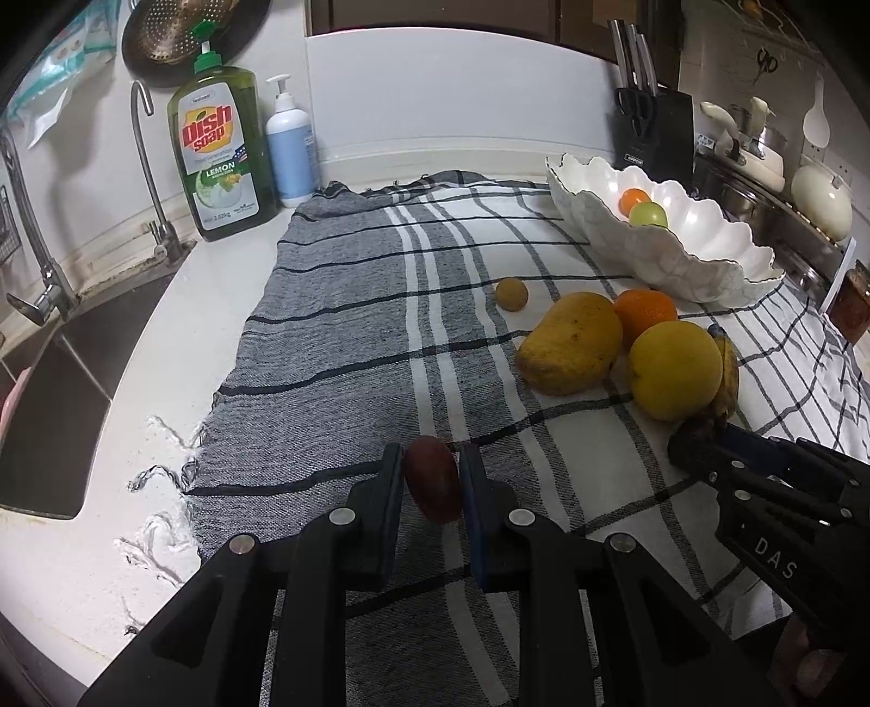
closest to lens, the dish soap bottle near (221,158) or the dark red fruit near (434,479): The dark red fruit.
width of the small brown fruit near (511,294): 0.9 inches.
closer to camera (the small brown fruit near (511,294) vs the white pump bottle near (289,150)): The small brown fruit.
